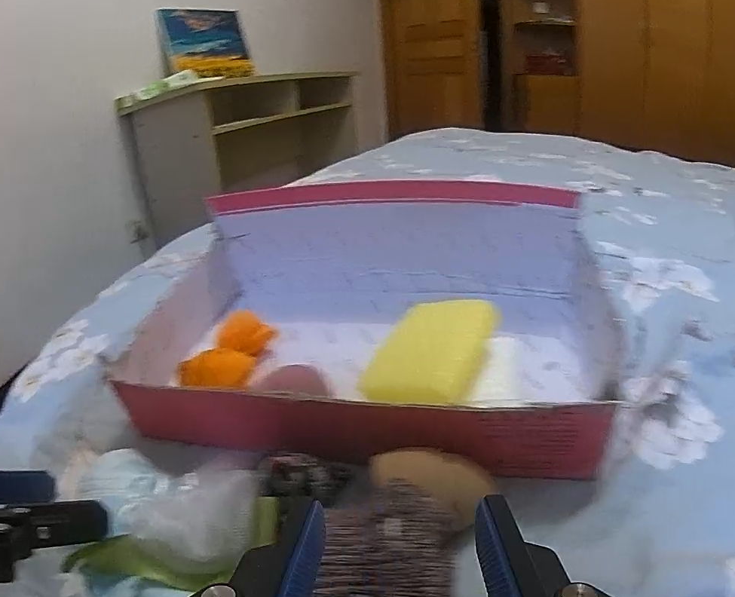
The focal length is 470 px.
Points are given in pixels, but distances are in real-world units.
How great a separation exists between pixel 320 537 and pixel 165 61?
75.17 inches

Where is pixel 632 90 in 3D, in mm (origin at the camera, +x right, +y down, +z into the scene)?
(1530, -1342, 2283)

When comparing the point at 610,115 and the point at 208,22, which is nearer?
the point at 208,22

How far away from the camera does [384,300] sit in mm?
352

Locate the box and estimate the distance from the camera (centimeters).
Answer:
[372,430], 20.4 centimeters

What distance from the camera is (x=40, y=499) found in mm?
200

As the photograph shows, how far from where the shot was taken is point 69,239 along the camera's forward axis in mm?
1308

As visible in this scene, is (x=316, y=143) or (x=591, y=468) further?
(x=316, y=143)

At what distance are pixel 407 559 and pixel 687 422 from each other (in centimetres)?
17.8

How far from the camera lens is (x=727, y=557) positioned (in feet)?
0.432

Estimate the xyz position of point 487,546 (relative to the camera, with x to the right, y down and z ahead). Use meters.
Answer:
(0.026, 0.053, 0.089)

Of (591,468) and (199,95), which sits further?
(199,95)

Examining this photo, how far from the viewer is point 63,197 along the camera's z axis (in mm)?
1256

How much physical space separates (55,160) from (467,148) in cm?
123.2

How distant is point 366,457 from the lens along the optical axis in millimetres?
217

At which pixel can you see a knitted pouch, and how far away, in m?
(384, 577), 0.132 m

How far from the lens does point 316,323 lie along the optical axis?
0.336 m

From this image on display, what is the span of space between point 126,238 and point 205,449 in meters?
1.536

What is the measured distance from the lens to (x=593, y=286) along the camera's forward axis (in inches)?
10.39
